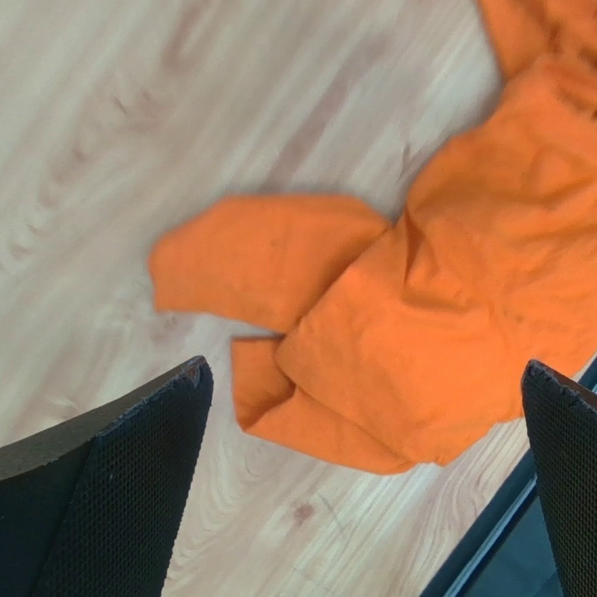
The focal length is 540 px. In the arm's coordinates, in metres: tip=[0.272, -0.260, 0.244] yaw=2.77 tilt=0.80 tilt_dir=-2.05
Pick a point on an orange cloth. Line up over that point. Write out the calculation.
Orange cloth: at (413, 308)
Where the gripper would land: (334, 309)
Error right in the picture ≈ 0.048 m
Error up in the picture ≈ 0.001 m
Picture right, in the arm's axes = (cos(yaw), sin(yaw)) = (cos(2.77), sin(2.77)) = (-0.932, 0.363)
Picture up, in the arm's axes = (-sin(yaw), cos(yaw)) = (-0.363, -0.932)
Move = error right × picture right + error up × picture up = 0.048 × (-0.932, 0.363) + 0.001 × (-0.363, -0.932) = (-0.045, 0.016) m
Goal = tip + move = (0.272, -0.260) + (-0.045, 0.016) = (0.227, -0.244) m
Distance to move = √((-0.045)² + 0.016²) = 0.048 m
Lined up before moving (within 0.02 m)? 0.048 ≥ 0.02, so no
